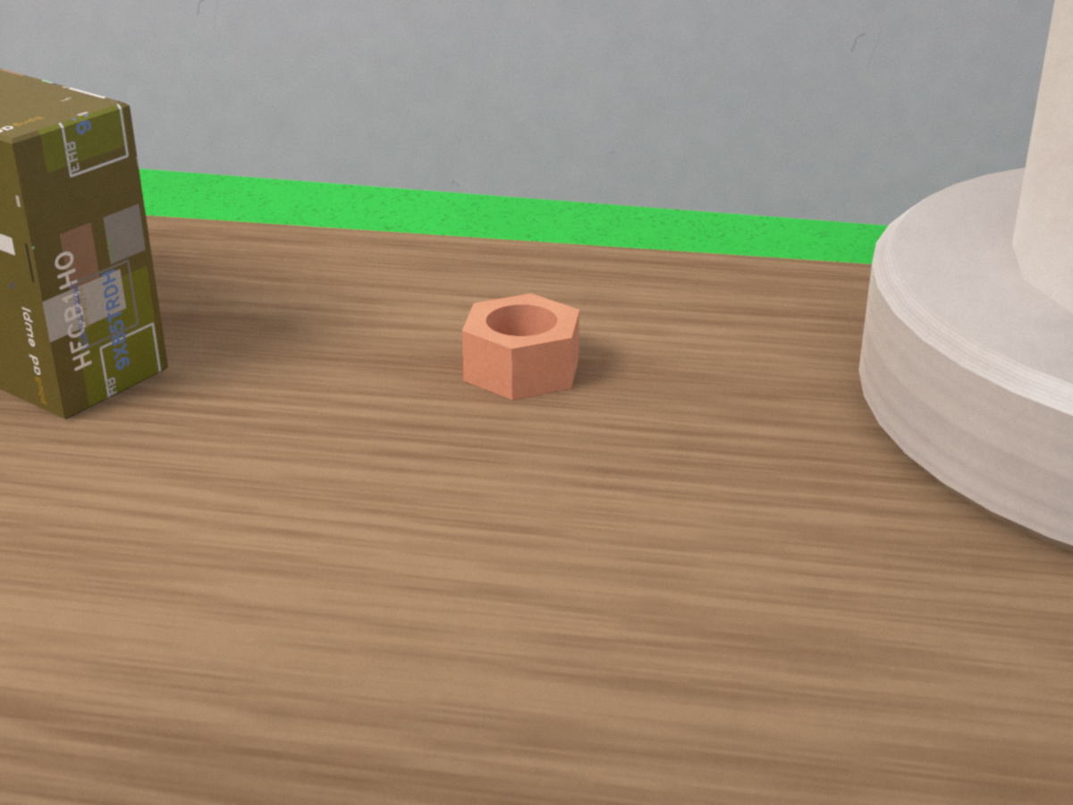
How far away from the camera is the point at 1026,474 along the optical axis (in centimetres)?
27.5

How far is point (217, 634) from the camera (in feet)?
0.846

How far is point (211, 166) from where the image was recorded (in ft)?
2.643

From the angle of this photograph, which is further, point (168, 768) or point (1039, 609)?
point (1039, 609)

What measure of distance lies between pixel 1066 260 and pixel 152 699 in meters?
0.196

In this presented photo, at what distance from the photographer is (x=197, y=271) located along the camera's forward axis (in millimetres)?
395

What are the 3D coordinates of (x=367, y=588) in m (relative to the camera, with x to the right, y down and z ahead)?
(-0.032, 0.035, 0.269)

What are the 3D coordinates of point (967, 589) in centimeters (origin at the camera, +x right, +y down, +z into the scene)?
(8.1, 3.5, 26.9)

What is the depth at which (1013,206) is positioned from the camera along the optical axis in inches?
13.46

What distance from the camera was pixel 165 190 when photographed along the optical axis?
17.65 inches

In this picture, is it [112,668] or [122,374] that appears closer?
[112,668]

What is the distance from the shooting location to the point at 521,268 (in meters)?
0.396

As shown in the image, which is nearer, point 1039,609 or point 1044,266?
point 1039,609

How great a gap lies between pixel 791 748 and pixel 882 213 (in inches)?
21.50

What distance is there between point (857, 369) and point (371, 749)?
16.6 centimetres

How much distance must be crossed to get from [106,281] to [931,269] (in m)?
0.182

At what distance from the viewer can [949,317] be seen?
0.290 m
